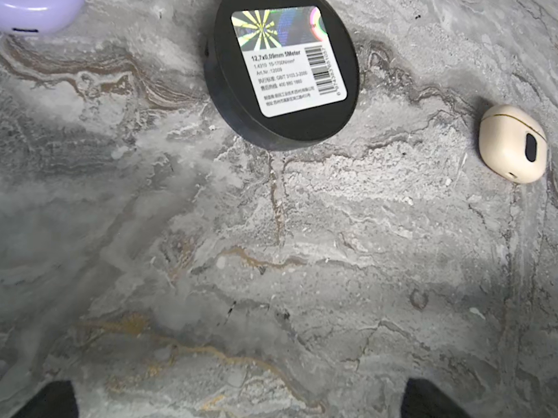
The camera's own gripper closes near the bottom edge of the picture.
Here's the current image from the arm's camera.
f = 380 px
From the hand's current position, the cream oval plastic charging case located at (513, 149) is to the right.
